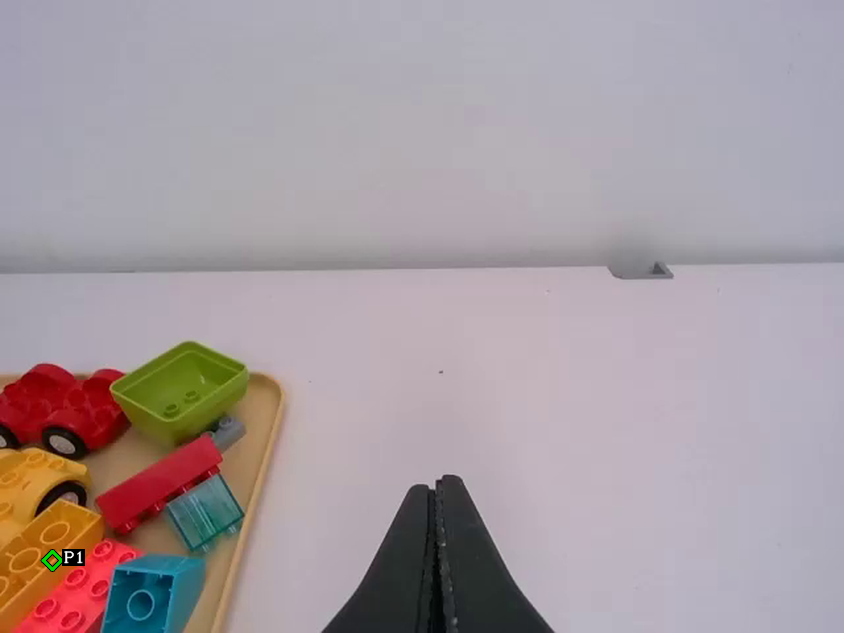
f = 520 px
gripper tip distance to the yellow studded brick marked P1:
25.3 cm
